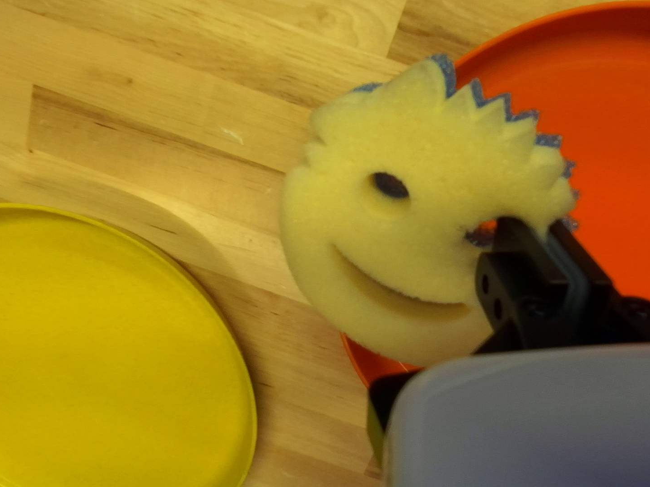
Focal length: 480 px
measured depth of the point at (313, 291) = 0.177 m
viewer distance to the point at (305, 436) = 0.312 m
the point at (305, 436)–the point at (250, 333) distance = 0.081 m
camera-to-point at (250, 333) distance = 0.292 m
